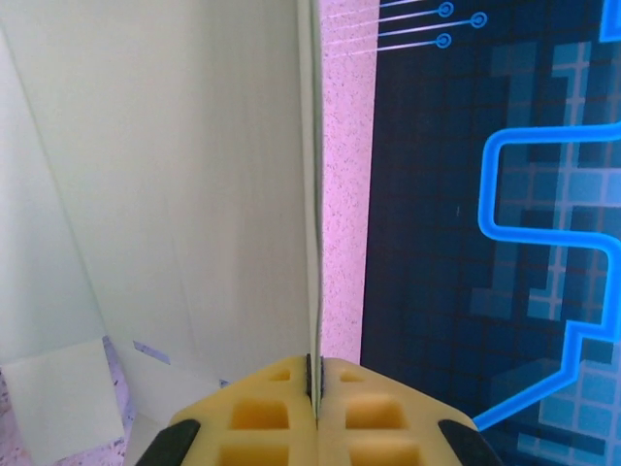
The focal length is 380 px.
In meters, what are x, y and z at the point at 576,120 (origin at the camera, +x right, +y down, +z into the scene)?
(0.293, -0.128, 0.415)

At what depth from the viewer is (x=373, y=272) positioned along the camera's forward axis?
0.54 m

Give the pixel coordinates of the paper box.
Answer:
(175, 194)

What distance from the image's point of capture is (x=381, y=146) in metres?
0.51

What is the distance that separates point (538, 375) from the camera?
0.45 meters

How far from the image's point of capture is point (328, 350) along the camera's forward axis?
17.61 inches

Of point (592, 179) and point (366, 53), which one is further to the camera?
point (366, 53)

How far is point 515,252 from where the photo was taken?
454mm

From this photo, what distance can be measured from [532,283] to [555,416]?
0.530 feet

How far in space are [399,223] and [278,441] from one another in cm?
47.4

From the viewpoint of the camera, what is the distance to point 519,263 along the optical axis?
453 millimetres

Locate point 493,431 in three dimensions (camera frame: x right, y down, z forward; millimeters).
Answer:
(232, 249, 481)

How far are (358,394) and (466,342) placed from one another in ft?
1.54

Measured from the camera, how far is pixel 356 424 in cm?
7.1

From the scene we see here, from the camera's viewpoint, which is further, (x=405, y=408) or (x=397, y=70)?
(x=397, y=70)

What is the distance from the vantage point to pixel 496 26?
0.44 metres

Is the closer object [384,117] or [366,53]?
[366,53]

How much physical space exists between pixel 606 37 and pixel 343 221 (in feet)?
1.12
